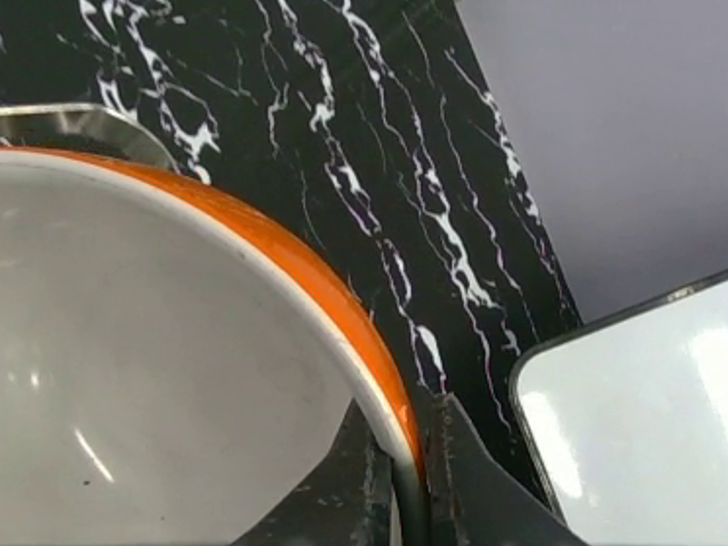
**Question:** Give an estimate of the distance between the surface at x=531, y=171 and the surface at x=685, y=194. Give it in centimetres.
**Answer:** 12.4 cm

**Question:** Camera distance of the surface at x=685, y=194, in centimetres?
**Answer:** 51.2 cm

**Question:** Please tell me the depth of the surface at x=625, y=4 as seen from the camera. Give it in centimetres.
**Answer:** 52.0 cm

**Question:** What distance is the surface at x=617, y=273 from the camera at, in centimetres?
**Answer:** 55.1 cm

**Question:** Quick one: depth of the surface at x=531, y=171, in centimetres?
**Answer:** 59.5 cm

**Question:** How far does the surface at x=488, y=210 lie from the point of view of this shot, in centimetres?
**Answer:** 49.2 cm

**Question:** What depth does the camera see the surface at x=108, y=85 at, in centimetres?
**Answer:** 34.8 cm

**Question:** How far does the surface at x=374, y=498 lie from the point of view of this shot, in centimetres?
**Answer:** 9.1 cm

